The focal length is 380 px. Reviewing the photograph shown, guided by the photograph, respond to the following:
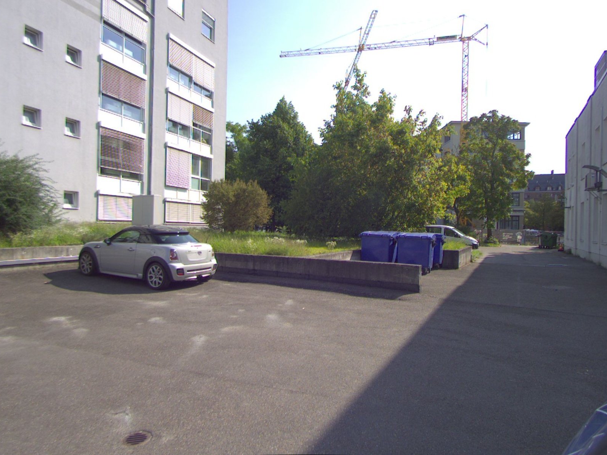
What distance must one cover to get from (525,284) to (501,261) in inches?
354

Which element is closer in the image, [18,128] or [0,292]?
[0,292]

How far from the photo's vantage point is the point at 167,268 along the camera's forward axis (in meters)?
8.32

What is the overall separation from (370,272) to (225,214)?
13.2 meters

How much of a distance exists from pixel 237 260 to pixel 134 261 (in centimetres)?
271

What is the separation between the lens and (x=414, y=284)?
8.18 meters

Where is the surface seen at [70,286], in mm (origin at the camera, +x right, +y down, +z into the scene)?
(-5087, 1240, 8275)

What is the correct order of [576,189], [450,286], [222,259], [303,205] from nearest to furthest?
[450,286] < [222,259] < [303,205] < [576,189]

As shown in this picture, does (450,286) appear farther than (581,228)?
No

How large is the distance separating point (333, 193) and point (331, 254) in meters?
7.37

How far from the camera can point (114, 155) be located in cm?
2135

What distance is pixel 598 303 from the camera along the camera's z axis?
305 inches

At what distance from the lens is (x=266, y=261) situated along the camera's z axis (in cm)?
1004

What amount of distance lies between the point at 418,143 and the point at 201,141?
46.8 feet

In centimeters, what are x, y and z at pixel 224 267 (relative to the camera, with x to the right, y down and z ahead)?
(-224, 108, 1074)

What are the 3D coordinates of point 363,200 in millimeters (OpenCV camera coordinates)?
(2906, -1270, 18205)

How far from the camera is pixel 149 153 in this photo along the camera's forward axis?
20.6 m

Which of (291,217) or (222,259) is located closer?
(222,259)

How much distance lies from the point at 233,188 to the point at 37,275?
12357mm

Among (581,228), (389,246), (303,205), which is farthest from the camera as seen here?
(581,228)

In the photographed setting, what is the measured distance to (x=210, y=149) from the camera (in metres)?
25.8

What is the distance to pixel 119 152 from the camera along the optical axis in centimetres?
1889

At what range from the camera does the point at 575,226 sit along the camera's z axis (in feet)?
86.5
